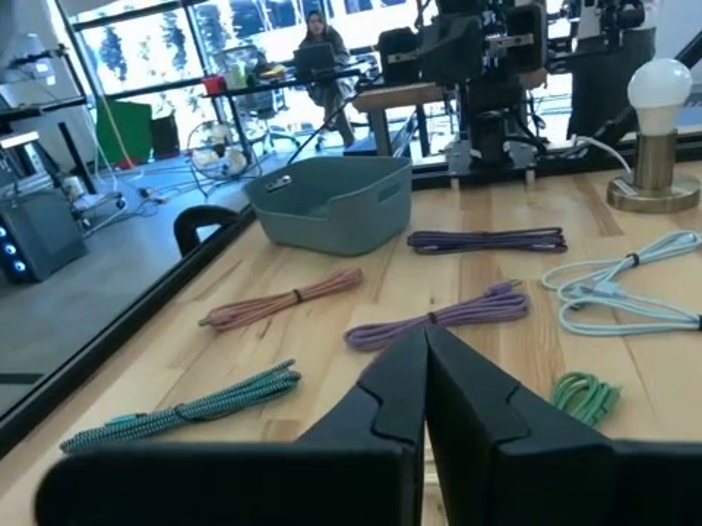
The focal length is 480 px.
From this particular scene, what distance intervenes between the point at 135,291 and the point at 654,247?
2729 millimetres

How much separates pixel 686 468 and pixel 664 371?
0.320 meters

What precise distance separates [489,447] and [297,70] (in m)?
3.971

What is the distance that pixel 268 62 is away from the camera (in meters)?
4.033

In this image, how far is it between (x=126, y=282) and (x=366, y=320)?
275.4 centimetres

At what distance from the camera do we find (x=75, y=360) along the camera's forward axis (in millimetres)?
434

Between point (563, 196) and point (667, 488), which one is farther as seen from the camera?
point (563, 196)

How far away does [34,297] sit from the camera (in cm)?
293.5

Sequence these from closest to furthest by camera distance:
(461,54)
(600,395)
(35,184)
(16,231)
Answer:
(600,395) < (461,54) < (16,231) < (35,184)

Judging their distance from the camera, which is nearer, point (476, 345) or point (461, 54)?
point (476, 345)

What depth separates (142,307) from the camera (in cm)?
51.6

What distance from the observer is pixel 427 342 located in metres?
0.094

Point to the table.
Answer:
[478,341]

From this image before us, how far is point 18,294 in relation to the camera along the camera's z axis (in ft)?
9.873

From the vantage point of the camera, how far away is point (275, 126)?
4.478 meters

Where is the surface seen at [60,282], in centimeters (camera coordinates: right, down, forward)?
(-179.9, 12.4, 305.0)

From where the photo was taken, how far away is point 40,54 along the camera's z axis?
375.1 centimetres

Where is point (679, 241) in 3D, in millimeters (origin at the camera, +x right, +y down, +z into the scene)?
(309, -20, 423)
